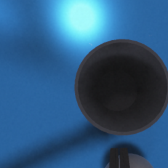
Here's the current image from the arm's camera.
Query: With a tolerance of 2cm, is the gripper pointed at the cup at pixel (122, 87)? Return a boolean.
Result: false
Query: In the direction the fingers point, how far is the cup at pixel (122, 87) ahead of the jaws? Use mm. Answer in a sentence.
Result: Counting only the direction the gripper points, the cup at pixel (122, 87) is ahead of the jaw tips by 129mm.
